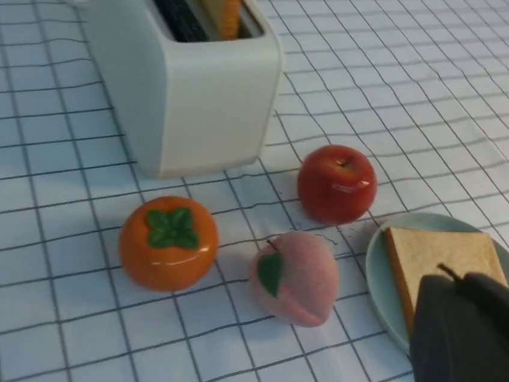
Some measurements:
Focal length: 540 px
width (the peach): 8 cm
